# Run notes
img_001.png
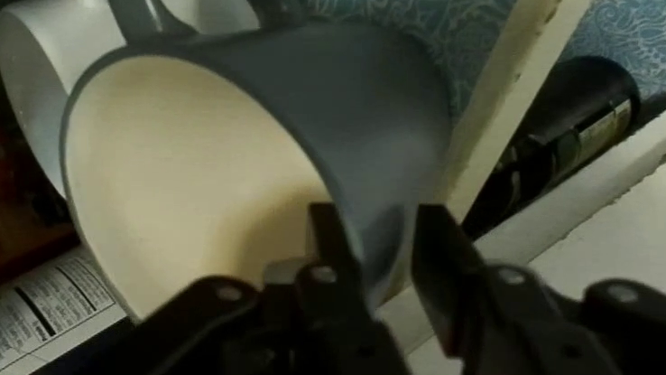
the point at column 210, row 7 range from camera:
25 cm
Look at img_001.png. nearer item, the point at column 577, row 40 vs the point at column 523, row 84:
the point at column 523, row 84
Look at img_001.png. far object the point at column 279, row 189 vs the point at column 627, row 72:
the point at column 627, row 72
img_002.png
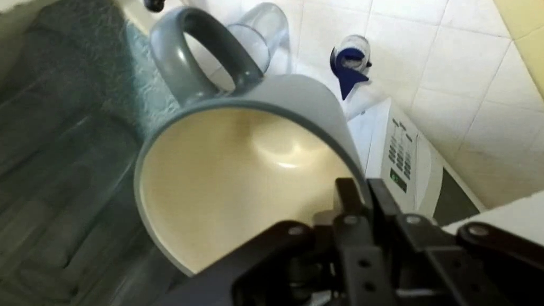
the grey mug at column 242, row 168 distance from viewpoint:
23 cm
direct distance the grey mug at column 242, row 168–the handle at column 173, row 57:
9 cm
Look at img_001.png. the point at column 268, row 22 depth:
22 cm
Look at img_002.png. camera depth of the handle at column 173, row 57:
16 cm
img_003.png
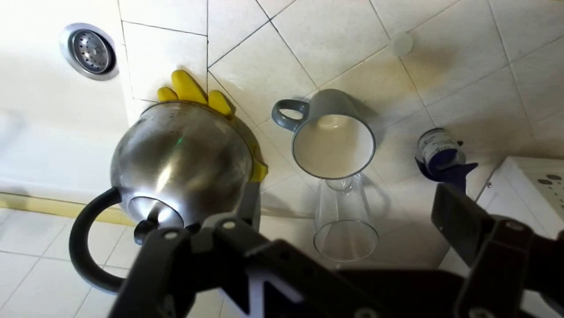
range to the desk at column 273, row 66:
43 cm
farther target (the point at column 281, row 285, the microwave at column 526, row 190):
the microwave at column 526, row 190
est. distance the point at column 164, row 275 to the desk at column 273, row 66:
37 cm
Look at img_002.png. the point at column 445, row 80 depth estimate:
64 cm
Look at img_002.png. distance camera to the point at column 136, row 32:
33 cm
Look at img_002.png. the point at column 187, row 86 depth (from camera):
16 cm
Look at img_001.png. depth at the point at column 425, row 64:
22 cm
